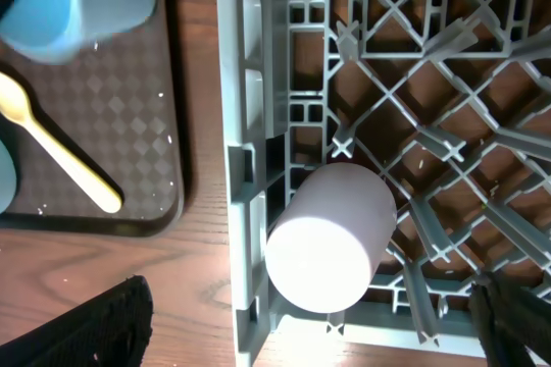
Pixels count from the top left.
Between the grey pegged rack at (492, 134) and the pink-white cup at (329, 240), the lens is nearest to the pink-white cup.
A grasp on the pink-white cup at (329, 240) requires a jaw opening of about 6 cm.
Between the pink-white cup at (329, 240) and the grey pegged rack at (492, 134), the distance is 15 cm.
